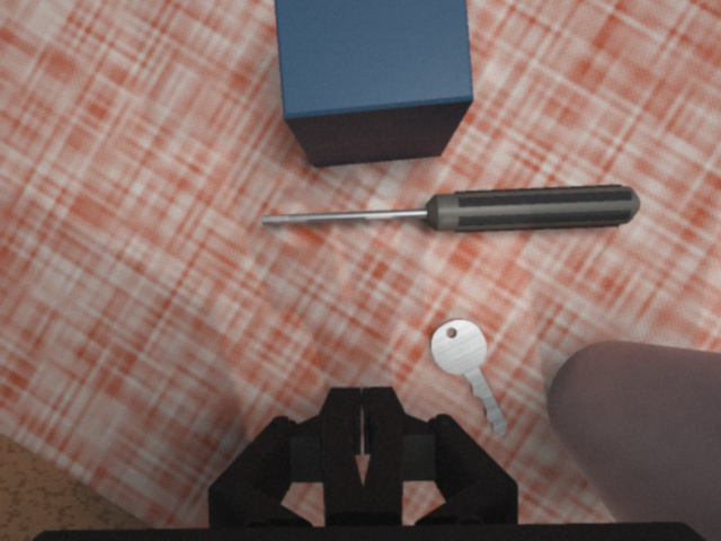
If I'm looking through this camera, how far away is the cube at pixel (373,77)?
around 87 mm
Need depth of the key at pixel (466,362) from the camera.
around 130 mm
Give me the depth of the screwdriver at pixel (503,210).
around 119 mm
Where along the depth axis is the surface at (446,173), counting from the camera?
around 133 mm
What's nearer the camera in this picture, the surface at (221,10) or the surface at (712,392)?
the surface at (712,392)
